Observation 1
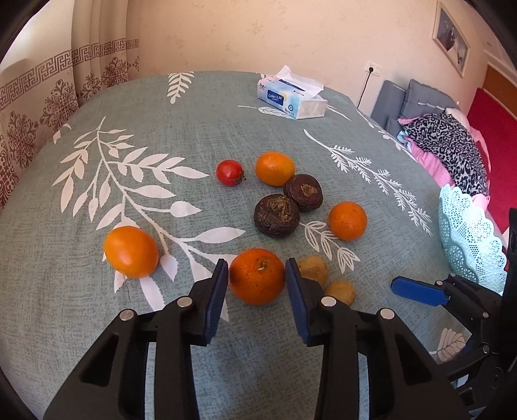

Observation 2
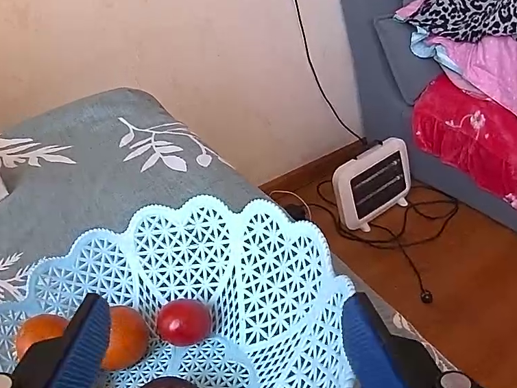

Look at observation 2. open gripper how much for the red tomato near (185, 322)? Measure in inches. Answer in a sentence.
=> The red tomato near (185, 322) is roughly 1.3 inches across.
